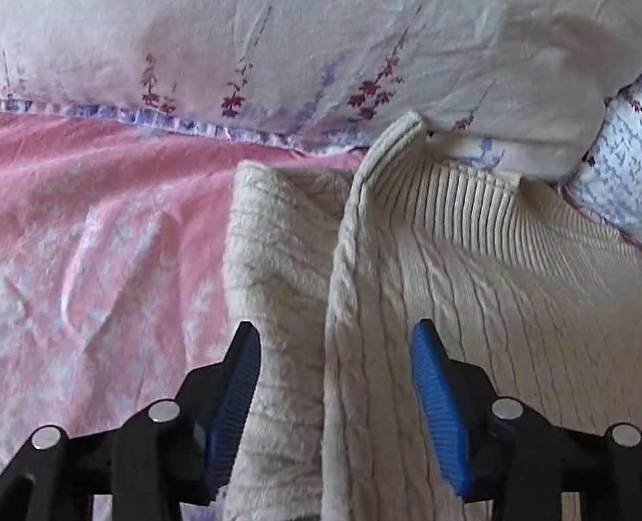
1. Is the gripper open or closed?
The gripper is open, with its two jaws apart.
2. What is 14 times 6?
84
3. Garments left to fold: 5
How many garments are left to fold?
There are 5 garments left to fold.
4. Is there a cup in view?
No, there isn't.
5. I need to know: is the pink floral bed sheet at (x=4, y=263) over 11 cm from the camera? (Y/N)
Y
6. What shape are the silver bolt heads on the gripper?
Round
